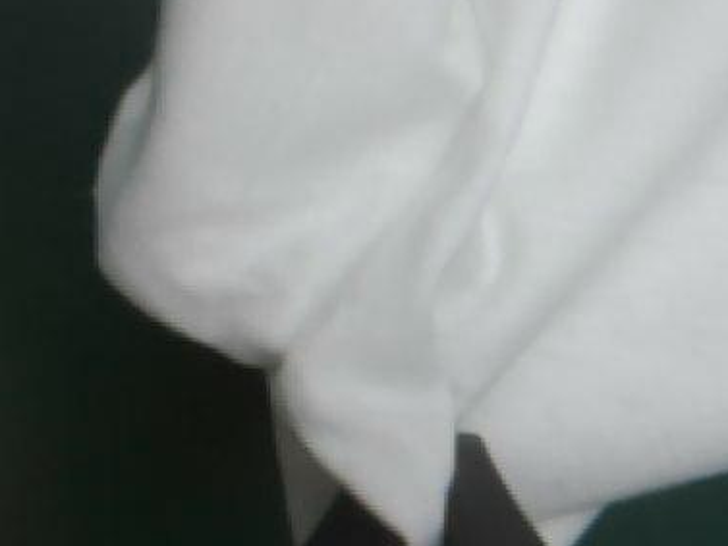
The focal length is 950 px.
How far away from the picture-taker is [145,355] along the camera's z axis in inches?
6.89

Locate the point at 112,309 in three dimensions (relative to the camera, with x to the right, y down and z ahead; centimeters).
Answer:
(-4.4, 0.6, 17.3)

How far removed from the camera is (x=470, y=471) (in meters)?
0.104

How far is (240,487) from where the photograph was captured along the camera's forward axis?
180 millimetres

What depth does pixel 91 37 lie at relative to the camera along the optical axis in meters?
0.167

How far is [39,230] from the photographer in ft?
0.561

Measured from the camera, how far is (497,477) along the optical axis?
4.08 inches

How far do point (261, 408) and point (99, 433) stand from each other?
0.095ft

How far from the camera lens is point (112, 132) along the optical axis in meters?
0.161

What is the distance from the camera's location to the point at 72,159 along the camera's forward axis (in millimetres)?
170

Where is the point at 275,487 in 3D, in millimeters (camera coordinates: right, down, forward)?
(-16, 40, 181)

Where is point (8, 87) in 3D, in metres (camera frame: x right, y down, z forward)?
(-0.060, -0.032, 0.167)

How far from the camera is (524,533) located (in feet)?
0.300
